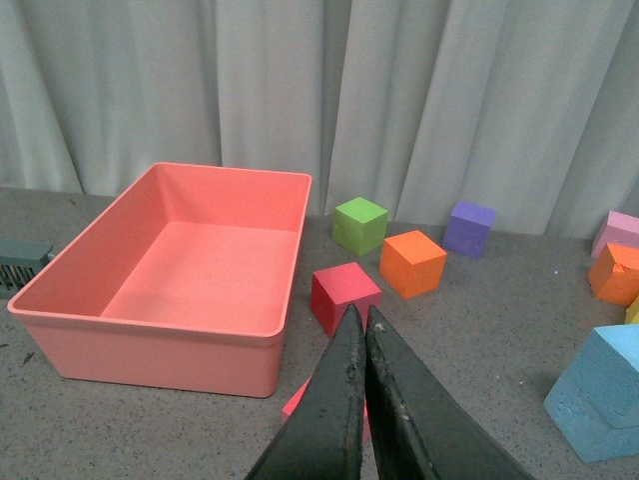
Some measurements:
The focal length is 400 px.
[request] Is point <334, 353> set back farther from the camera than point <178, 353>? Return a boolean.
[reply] False
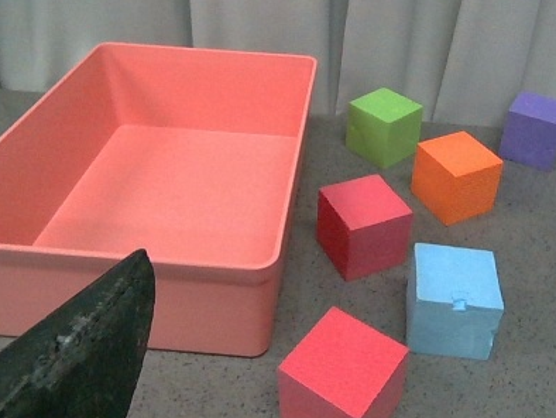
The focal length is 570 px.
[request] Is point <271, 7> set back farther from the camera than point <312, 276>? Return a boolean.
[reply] True
